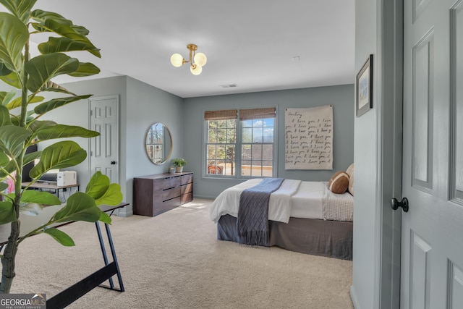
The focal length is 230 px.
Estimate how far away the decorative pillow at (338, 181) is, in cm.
291.8
